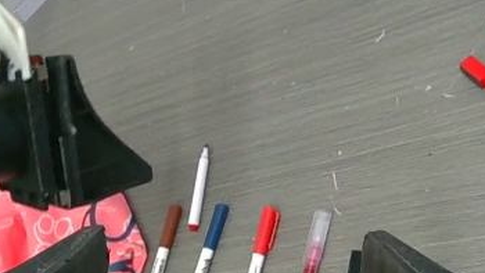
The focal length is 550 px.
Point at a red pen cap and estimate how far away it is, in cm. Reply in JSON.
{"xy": [270, 216], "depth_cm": 45.8}
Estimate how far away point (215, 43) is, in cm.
58.5
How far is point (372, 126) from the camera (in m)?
0.448
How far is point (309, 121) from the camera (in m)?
0.483
